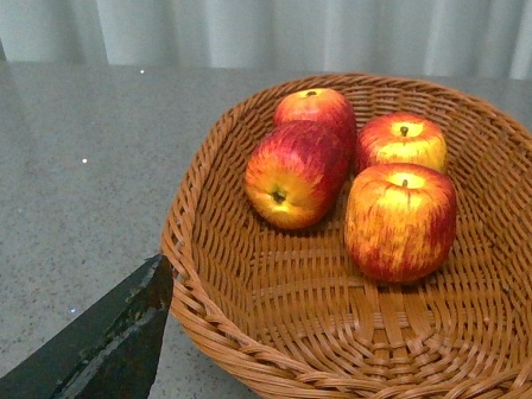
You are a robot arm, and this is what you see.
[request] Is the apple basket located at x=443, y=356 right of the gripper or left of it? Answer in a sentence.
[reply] To line up with the apple basket located at x=443, y=356, the gripper must shift right.
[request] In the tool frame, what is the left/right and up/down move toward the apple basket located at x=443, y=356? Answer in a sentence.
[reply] Aligning the claw with the apple basket located at x=443, y=356 in the gripper's own frame takes 5.5cm right and 13.9cm down.
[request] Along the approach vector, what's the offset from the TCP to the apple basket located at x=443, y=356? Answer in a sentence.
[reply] In the gripper's forward direction, the gap from the tips to the apple basket located at x=443, y=356 measures 8.3cm.
